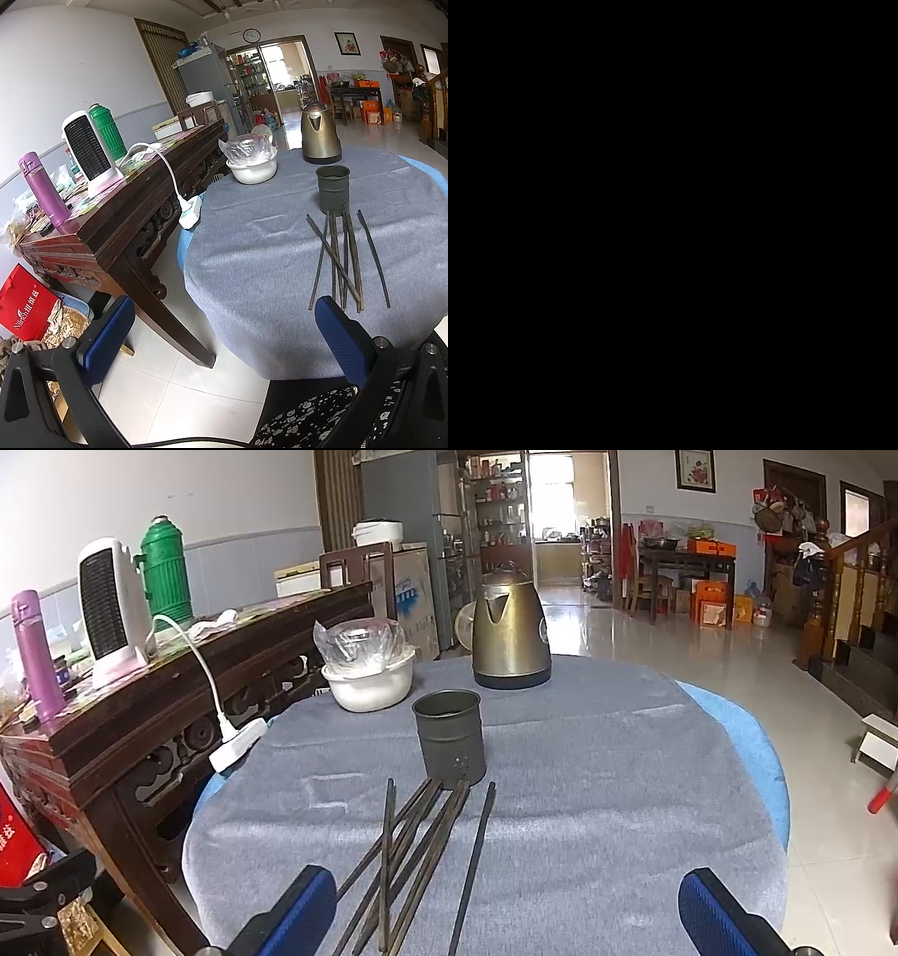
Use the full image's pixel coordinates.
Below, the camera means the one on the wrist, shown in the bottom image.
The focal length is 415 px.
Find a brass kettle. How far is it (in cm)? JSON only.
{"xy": [510, 636], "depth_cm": 74.2}
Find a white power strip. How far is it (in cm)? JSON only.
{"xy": [235, 746], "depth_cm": 57.8}
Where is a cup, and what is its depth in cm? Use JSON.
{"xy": [449, 742], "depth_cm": 47.4}
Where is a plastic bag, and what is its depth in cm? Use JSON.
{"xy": [366, 642], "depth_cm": 68.8}
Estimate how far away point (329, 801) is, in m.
0.500
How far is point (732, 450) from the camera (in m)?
3.236
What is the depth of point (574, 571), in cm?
477.0
